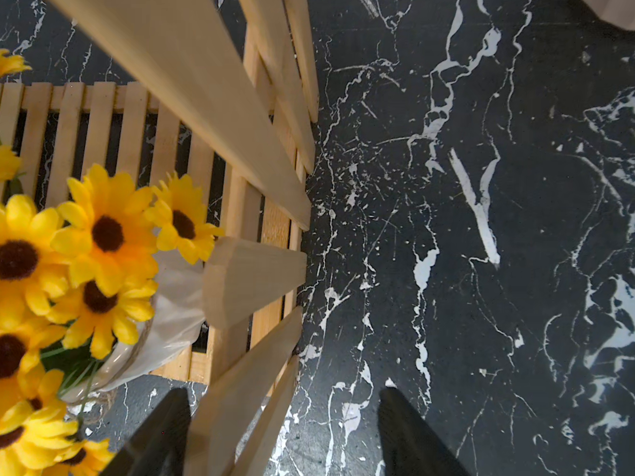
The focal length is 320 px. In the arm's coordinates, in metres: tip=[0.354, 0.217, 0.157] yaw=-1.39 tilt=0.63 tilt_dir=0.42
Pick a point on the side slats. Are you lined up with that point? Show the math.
Side slats: at (236, 427)
Spot straight below the gripper: (321, 325)
Gap right in the picture ≈ -0.016 m
Gap up in the picture ≈ -0.008 m
Picture right, in the arm's axes = (cos(yaw), sin(yaw)) = (cos(-1.39), sin(-1.39)) = (0.180, -0.984)
Picture up, in the arm's axes = (-sin(yaw), cos(yaw)) = (0.984, 0.180)
Move = gap right * picture right + gap up * picture up = -0.016 * (0.180, -0.984) + (-0.008) * (0.984, 0.180) = (-0.011, 0.014) m
Target = tip + move = (0.354, 0.217) + (-0.011, 0.014) = (0.343, 0.231) m
Distance to move = sqrt((-0.011)^2 + 0.014^2) = 0.018 m
Lined up (within 0.02 m)? 0.018 < 0.02, so yes
